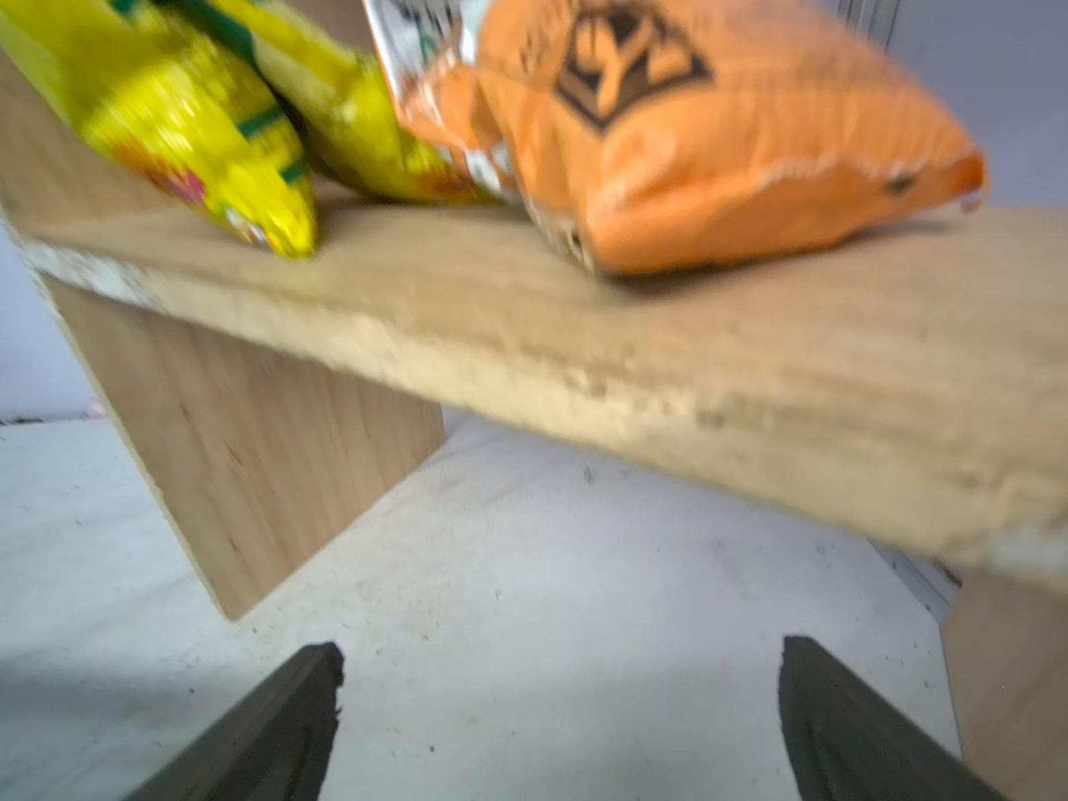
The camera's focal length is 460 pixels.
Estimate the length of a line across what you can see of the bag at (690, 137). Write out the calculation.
Actual size ≈ 14.9 cm
Edges: (422, 137), (968, 137)
Apparent size = 968 − 422 = 546 px
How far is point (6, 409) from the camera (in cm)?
47.1
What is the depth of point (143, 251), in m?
0.146
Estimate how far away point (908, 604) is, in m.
0.289
